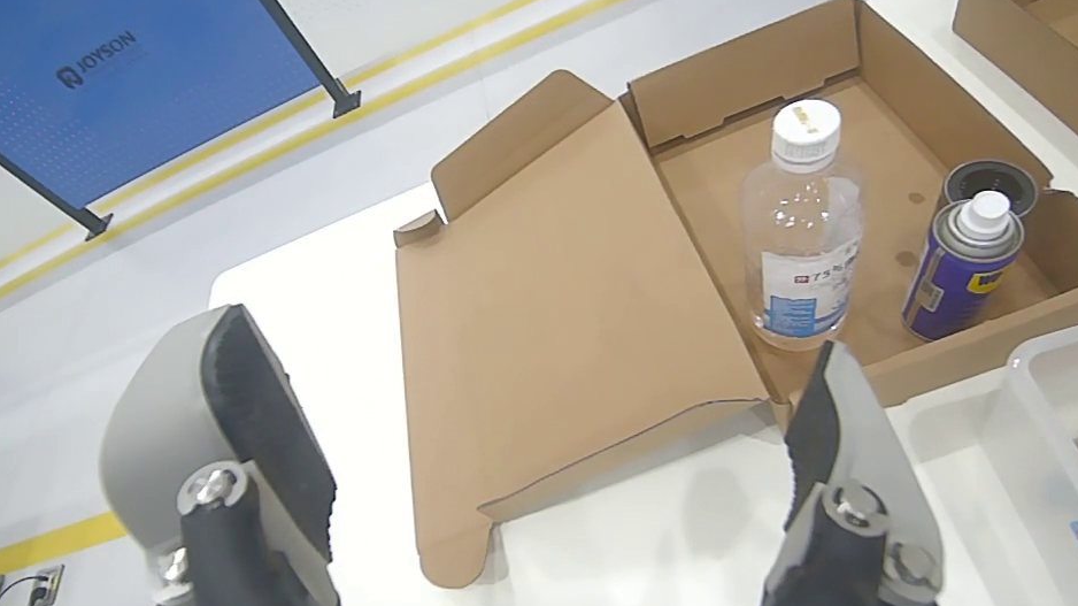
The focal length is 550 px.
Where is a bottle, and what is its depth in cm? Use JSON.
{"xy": [802, 199], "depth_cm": 27.8}
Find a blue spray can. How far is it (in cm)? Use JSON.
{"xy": [976, 240], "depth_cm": 28.5}
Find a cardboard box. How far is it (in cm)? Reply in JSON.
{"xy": [577, 325], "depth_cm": 41.0}
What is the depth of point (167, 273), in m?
2.201
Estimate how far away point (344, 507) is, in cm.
44.4
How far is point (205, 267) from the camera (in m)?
2.123
